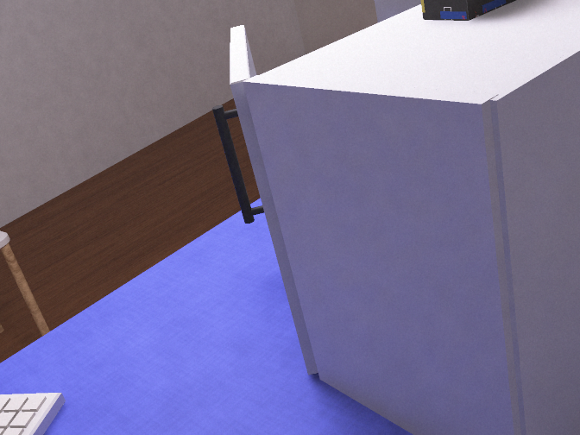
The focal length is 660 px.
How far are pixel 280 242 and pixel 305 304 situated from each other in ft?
0.175

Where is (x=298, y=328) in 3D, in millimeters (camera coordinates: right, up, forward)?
(7, -90, 534)

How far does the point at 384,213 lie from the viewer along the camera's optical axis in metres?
0.389

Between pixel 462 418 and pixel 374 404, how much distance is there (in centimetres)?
9.2

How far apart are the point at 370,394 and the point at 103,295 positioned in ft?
6.849

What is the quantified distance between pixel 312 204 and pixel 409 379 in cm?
13.5

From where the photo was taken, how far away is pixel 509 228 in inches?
13.08

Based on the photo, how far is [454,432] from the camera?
437 mm

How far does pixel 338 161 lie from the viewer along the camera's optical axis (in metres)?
0.399

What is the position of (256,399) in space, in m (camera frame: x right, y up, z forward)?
(-0.028, -0.151, 0.547)

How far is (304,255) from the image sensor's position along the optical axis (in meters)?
0.480

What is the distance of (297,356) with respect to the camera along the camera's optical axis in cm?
58.4

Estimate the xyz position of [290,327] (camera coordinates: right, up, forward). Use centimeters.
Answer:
(0.0, -10.4, 62.6)

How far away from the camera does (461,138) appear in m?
0.319

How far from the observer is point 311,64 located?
0.440m

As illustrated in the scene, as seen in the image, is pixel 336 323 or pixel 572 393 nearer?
pixel 572 393

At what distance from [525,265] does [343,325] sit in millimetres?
167

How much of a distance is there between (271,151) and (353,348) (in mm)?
157

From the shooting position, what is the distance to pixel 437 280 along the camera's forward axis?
1.246 feet
